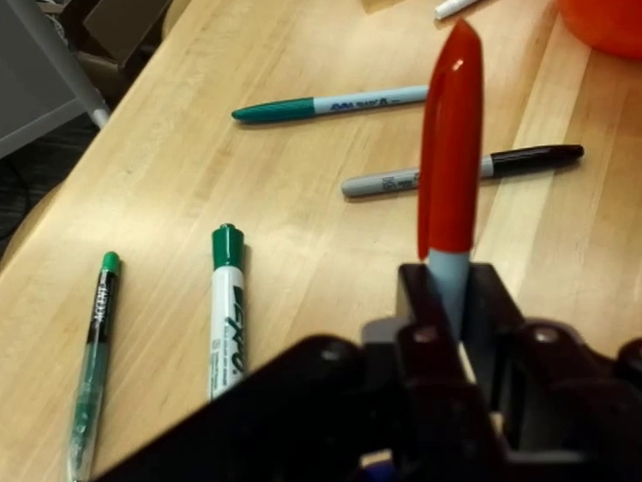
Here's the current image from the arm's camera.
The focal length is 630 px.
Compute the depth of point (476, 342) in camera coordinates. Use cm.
approximately 15.4 cm
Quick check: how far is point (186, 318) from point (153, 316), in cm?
approximately 2.0 cm
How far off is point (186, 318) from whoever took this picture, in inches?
approximately 13.7 in
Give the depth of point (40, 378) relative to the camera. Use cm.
approximately 34.3 cm
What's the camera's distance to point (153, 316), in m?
approximately 0.351 m
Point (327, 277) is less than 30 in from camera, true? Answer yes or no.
yes
